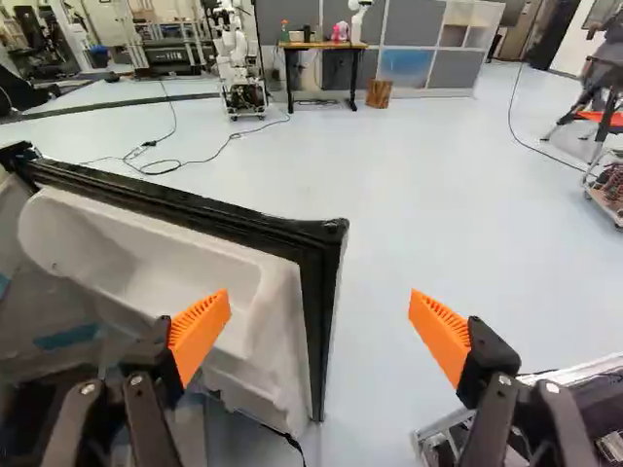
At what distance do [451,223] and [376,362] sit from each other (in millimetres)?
1063

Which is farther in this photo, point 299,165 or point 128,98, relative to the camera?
point 128,98

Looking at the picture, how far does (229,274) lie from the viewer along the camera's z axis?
235mm

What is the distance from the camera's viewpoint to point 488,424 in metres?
0.09

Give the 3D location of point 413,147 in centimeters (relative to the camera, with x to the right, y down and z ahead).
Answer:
(92.9, -96.6, 233.6)

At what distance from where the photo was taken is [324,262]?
207 mm

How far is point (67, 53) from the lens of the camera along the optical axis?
4.52 metres

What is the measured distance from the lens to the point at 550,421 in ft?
0.28

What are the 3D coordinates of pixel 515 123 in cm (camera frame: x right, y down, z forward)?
(246.2, -152.3, 289.1)

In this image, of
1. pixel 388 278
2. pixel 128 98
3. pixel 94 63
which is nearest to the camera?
pixel 388 278

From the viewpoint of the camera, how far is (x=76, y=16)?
14.822 ft

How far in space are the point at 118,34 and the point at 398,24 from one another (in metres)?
6.06

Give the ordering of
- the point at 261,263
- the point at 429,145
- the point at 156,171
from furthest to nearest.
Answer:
the point at 429,145 → the point at 156,171 → the point at 261,263

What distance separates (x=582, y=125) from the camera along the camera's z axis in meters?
2.92

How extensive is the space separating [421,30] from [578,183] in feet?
9.11

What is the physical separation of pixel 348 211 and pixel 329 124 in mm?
1721

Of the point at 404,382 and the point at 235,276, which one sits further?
the point at 404,382

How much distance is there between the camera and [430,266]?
1.23 m

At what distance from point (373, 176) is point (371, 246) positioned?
32.51 inches

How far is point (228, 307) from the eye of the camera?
0.603 feet

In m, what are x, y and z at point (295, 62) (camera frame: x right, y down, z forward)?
(-0.343, -2.425, 3.095)

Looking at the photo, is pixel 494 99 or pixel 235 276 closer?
pixel 235 276

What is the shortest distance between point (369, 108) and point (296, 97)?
108.5 cm
